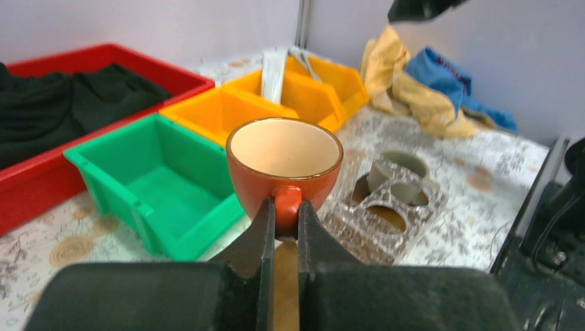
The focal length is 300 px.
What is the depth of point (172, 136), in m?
0.38
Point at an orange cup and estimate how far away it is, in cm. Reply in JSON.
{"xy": [285, 153], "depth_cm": 17.6}
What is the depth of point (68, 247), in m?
0.32
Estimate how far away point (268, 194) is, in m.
0.14
